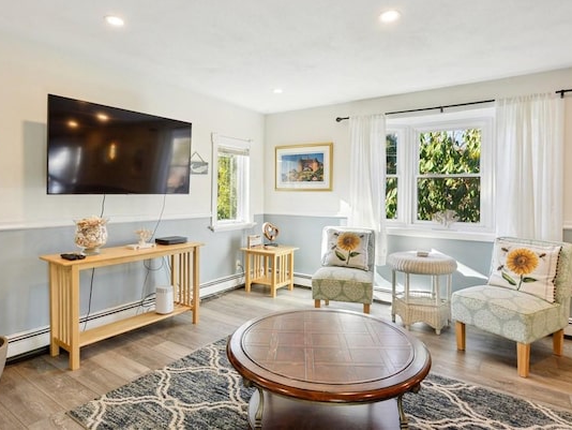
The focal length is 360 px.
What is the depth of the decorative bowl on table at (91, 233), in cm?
270.5
